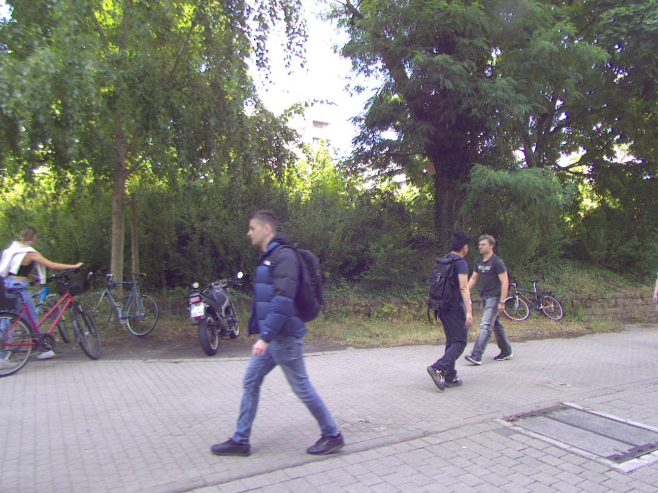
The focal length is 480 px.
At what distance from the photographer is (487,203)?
11904 mm

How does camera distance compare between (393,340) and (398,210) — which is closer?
(393,340)

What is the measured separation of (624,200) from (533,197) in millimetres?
7800

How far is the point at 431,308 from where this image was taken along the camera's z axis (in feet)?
18.2

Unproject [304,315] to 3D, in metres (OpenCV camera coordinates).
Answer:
(-0.19, 0.49, 3.59)

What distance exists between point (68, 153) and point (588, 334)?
967 centimetres

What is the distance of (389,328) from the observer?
9.07 meters

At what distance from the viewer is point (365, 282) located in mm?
11106

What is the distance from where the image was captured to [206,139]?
7.48 m

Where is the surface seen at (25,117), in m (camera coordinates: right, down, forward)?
(-3.29, -1.34, 5.22)

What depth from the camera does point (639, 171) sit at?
45.5 feet

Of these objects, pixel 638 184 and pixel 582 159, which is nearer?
pixel 638 184

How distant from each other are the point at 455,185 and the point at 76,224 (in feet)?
27.4

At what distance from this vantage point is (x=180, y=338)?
798 cm

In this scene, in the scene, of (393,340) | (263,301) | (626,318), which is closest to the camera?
(263,301)

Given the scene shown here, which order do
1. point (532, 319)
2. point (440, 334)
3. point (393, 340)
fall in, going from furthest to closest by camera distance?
point (532, 319) > point (393, 340) > point (440, 334)

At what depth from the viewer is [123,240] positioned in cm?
980

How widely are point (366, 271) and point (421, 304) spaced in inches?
225

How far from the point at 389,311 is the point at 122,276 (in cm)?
572

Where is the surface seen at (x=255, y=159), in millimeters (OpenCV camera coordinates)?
(-1369, -1550, 9014)

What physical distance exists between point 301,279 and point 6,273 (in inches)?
179

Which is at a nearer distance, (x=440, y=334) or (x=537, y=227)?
(x=440, y=334)

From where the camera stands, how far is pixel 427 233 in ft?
45.7
